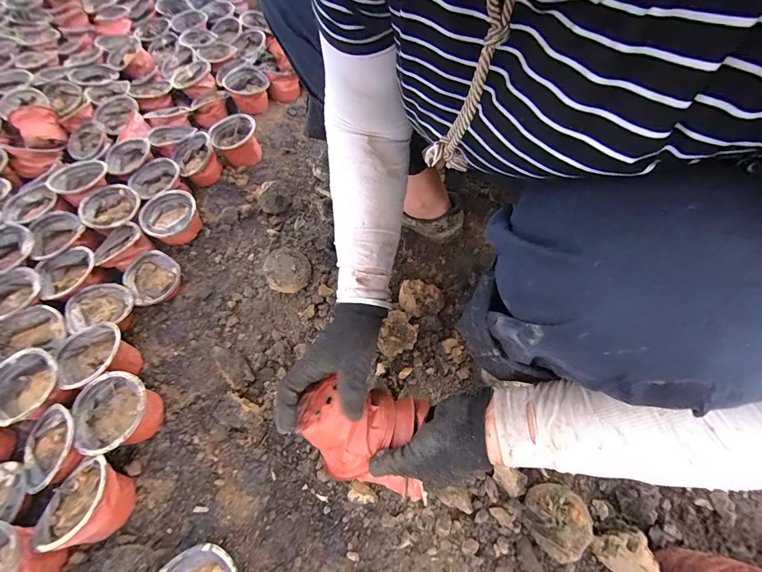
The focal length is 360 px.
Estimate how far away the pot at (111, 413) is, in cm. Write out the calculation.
Endpoints: (70, 412), (164, 412)
Real span ≈ 12.9 cm
Span in the image = 164 - 70 = 94 px
Depth = focal length * real span / span in the image = 360 * 12.9 / 94 = 49.4 cm
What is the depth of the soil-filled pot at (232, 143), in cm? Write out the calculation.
Endpoints: (235, 113), (235, 167)
Real span ≈ 11.5 cm
Span in the image = 167 - 113 = 54 px
Depth = focal length * real span / span in the image = 360 * 11.5 / 54 = 76.7 cm
